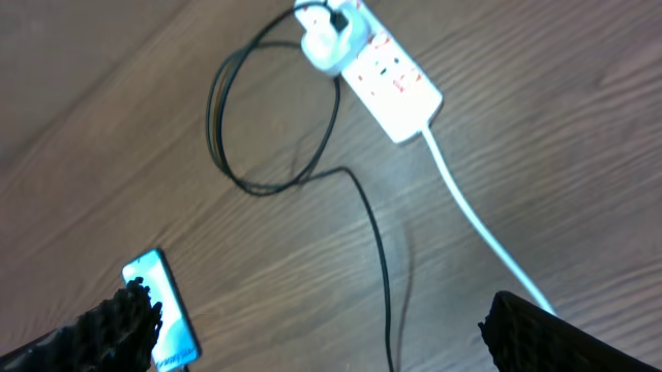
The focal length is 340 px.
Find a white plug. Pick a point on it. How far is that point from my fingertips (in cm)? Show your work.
Where the fingertips would meet: pixel (327, 307), depth ≈ 9.5 cm
White plug: pixel (334, 41), depth ≈ 33.4 cm
Ahead = object depth − fingertip depth = 33.4 − 9.5 = 23.9 cm
Right of the fingertips ≈ 0.7 cm
Down from the fingertips ≈ -17.7 cm
Total distance = √(ahead² + right² + down²) = √(23.9² + 0.7² + (-17.7)²) = 29.7 cm
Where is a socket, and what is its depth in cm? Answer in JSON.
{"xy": [396, 91], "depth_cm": 34.4}
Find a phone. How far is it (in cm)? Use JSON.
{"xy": [176, 351], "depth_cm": 44.2}
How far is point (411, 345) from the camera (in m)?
0.36
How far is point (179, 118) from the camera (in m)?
0.46
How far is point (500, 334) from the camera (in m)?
0.09
